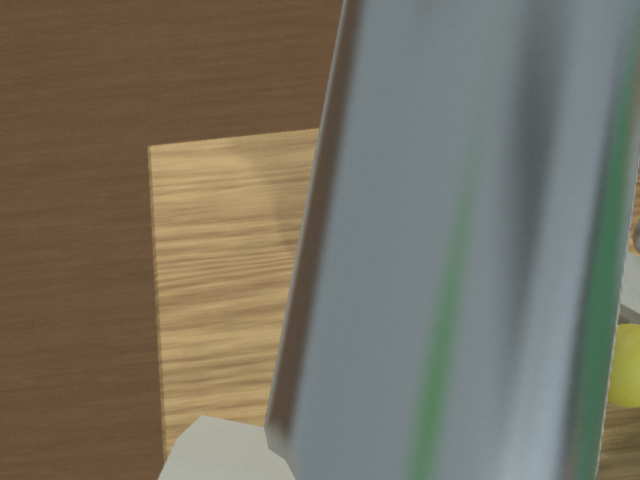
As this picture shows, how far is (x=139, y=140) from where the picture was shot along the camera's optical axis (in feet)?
6.18

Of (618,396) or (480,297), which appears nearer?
(480,297)

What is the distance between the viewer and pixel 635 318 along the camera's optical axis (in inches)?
22.48

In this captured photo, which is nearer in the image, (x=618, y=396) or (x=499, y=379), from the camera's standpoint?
(x=499, y=379)

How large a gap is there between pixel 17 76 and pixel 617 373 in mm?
1622

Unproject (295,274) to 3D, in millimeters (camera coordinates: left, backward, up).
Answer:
(4, -199, -6)

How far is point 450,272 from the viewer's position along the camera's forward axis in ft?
0.57

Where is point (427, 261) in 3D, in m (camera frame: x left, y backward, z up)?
(-0.017, -0.174, -0.003)

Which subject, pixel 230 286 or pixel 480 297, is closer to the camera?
pixel 480 297

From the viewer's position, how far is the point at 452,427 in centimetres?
16.9

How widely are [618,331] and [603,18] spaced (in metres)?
0.39

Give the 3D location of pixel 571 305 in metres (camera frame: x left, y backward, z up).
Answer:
(-0.041, -0.177, -0.011)

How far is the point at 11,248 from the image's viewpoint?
1.76 meters

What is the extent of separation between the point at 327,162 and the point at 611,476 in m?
0.41

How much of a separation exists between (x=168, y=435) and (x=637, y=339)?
0.24m

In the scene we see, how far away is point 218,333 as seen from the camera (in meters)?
0.60

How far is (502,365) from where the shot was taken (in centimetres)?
17.1

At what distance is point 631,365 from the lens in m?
0.54

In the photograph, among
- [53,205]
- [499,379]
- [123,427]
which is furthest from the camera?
[53,205]

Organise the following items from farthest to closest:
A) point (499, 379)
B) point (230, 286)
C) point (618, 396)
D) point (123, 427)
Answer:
point (123, 427) → point (230, 286) → point (618, 396) → point (499, 379)

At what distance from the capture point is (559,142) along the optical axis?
0.586 feet

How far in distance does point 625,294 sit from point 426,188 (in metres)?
0.42
